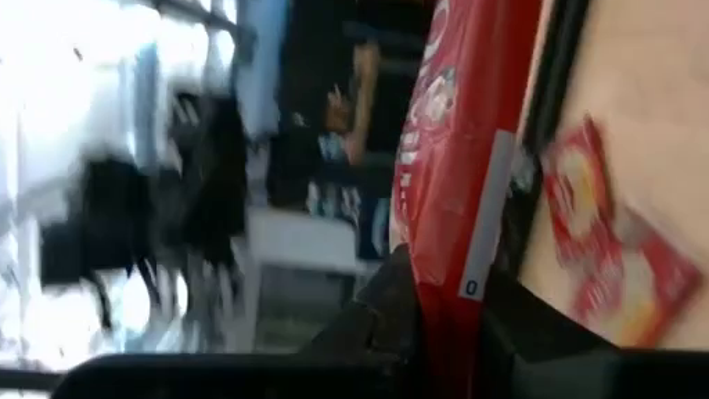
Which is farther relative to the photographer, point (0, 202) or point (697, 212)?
point (0, 202)

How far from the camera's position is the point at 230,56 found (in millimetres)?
4565

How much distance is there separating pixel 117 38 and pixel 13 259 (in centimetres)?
178.4

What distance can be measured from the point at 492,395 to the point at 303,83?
4693 mm

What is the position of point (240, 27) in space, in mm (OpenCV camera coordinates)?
(-1135, -1728, 4479)

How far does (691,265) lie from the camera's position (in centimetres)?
35.3

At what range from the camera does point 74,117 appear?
11.119ft

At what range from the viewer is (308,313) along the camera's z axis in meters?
5.764

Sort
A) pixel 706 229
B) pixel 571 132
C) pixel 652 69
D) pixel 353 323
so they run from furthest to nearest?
pixel 571 132
pixel 652 69
pixel 706 229
pixel 353 323

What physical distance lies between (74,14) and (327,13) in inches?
83.15

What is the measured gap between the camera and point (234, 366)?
0.036 meters

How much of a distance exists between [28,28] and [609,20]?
11.194 ft

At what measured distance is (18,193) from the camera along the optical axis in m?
3.043

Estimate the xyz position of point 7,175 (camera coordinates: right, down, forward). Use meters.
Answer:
(-2.202, -0.157, 2.944)

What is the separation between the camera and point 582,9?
0.560 m

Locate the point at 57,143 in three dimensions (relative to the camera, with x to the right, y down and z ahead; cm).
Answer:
(-211.9, -40.5, 328.6)

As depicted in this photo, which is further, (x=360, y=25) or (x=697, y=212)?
(x=360, y=25)

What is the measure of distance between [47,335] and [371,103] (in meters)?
2.765

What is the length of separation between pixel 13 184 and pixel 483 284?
3.668 m

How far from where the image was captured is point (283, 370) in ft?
0.116

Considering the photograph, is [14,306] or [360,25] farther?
[360,25]

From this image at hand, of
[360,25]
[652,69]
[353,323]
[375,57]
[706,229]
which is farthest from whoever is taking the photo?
[360,25]

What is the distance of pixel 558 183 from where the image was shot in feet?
1.829
